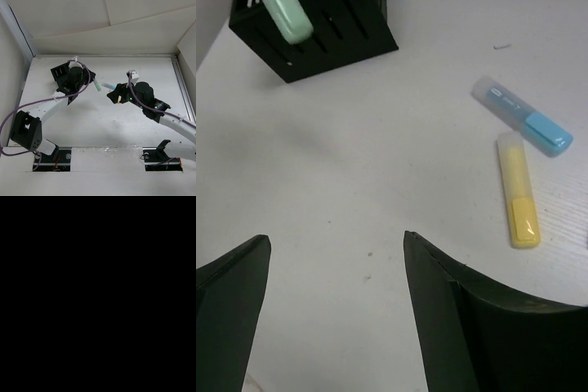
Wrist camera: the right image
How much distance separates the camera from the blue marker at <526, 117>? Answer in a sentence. From the lens, the blue marker at <526, 117> is about 12.7 inches away.
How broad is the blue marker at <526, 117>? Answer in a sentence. Width-wise, the blue marker at <526, 117> comes in at 1.0 inches.
